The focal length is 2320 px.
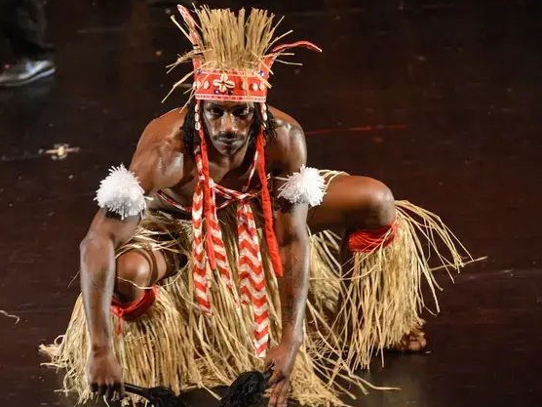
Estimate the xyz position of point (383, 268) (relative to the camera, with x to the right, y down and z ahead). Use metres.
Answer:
(0.26, 0.15, 5.33)

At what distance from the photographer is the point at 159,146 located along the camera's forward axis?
4853mm

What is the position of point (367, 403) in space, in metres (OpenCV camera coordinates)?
(0.21, 0.43, 4.98)

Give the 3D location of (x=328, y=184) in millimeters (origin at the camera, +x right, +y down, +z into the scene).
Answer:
(129, -42, 5273)

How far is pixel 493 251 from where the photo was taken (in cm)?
617

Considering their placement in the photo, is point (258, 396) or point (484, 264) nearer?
point (258, 396)

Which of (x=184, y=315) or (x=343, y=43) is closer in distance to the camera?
(x=184, y=315)

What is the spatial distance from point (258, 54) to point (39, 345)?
44.2 inches

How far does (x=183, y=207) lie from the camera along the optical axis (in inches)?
203

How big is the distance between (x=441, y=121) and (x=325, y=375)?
9.25 ft

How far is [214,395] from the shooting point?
507 centimetres

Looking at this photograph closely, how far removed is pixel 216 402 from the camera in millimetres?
5026

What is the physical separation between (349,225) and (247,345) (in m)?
0.36

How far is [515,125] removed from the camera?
25.6ft

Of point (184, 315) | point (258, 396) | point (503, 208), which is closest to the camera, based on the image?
point (258, 396)

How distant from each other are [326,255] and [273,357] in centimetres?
93

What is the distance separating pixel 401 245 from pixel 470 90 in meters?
3.19

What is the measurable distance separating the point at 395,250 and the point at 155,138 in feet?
2.44

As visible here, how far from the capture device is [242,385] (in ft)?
14.5

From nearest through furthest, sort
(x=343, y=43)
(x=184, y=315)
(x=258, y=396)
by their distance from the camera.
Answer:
1. (x=258, y=396)
2. (x=184, y=315)
3. (x=343, y=43)

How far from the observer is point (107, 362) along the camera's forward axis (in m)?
4.42

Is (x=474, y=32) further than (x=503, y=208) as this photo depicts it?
Yes

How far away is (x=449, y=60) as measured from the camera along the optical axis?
29.8 feet
